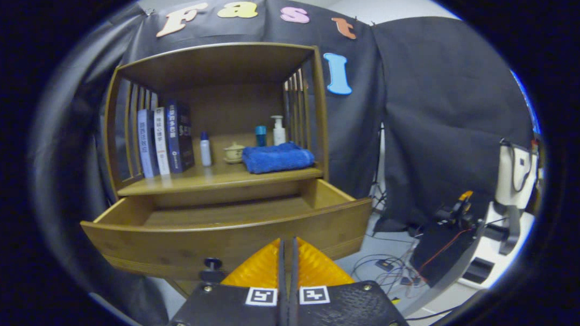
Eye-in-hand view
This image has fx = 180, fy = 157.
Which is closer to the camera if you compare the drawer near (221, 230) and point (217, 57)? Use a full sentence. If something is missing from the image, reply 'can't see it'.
Looking at the drawer near (221, 230) and point (217, 57), what sits nearer the lens is the drawer near (221, 230).

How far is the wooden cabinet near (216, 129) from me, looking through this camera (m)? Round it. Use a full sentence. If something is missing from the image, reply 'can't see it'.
The estimated depth of the wooden cabinet near (216, 129) from the camera is 0.67 meters.

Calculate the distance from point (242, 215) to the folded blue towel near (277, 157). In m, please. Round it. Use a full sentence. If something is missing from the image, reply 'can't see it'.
The 3D distance between point (242, 215) and the folded blue towel near (277, 157) comes to 0.20 meters.

